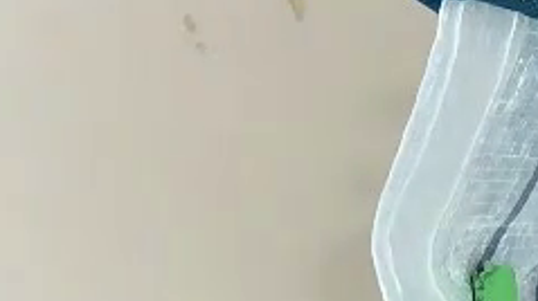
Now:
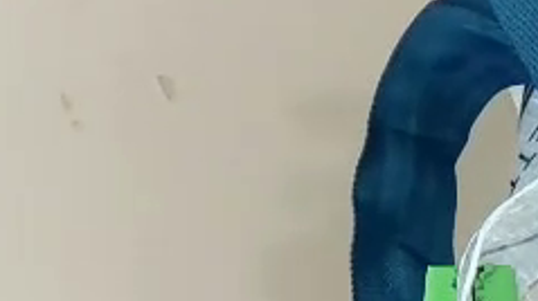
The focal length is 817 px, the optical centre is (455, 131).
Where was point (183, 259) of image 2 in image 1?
[306, 177]
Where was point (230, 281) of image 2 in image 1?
[356, 200]
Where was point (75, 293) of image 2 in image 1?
[189, 216]
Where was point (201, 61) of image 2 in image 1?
out of view
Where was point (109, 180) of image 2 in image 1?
[229, 98]
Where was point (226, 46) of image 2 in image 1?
out of view
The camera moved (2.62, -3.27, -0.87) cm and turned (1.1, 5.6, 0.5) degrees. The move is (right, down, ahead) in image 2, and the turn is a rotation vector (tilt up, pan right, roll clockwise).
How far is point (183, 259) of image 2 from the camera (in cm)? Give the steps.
Match in image 1: (306, 177)
Lens distortion: too large to triangulate
Depth ≈ 38.1 cm
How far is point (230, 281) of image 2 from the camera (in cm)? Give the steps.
Match in image 1: (356, 200)
Lens distortion: too large to triangulate
Depth ≈ 37.9 cm
